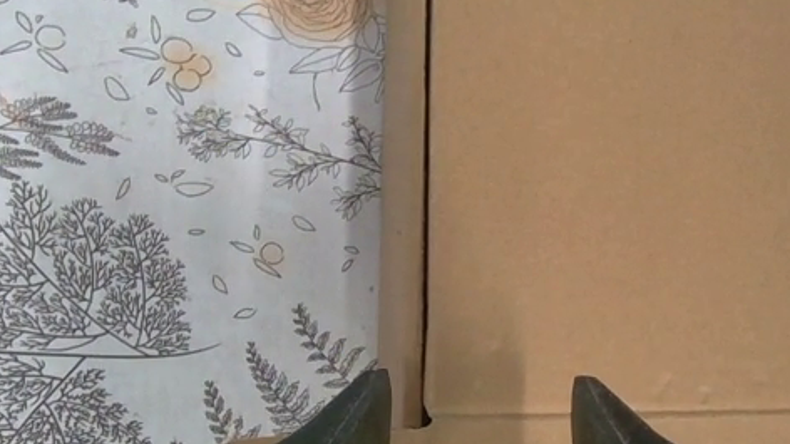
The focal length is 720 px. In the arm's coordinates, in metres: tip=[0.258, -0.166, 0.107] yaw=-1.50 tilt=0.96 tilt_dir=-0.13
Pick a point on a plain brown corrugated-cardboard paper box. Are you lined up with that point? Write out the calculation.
Plain brown corrugated-cardboard paper box: pixel (755, 138)
Where the gripper would land if lowered straight down: (451, 380)
Gap right in the picture ≈ 0.091 m
Gap up in the picture ≈ 0.069 m
Picture right, in the arm's axes = (cos(yaw), sin(yaw)) = (cos(-1.50), sin(-1.50)) = (0.071, -0.997)
Picture up, in the arm's axes = (-sin(yaw), cos(yaw)) = (0.997, 0.071)
Move = gap right × picture right + gap up × picture up = 0.091 × (0.071, -0.997) + 0.069 × (0.997, 0.071) = (0.075, -0.086) m
Goal = tip + move = (0.258, -0.166) + (0.075, -0.086) = (0.333, -0.252) m
Distance to move = √(0.075² + (-0.086)²) = 0.114 m
Lined up (within 0.02 m)? 0.114 ≥ 0.02, so no
